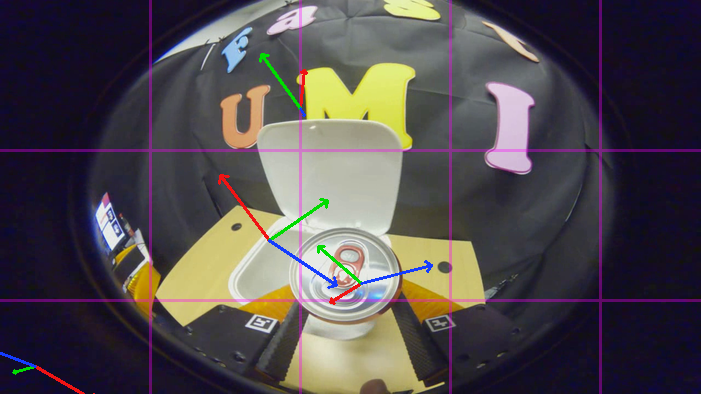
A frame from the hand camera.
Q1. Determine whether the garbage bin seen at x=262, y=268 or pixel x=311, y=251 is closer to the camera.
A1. Pixel x=311, y=251

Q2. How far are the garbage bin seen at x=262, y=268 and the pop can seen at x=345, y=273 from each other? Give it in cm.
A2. 21.1 cm

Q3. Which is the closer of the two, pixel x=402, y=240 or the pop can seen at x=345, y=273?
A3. The pop can seen at x=345, y=273

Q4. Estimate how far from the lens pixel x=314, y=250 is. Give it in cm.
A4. 11.0 cm

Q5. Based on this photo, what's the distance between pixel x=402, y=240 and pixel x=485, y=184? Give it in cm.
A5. 36.5 cm

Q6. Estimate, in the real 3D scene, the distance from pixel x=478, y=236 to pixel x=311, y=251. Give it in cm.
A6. 66.1 cm

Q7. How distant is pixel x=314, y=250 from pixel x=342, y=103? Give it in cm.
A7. 47.1 cm

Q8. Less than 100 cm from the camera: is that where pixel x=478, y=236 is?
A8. Yes

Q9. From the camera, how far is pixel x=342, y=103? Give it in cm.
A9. 42.0 cm

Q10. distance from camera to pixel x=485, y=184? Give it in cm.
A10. 40.1 cm

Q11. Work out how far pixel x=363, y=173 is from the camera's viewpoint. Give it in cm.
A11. 20.0 cm

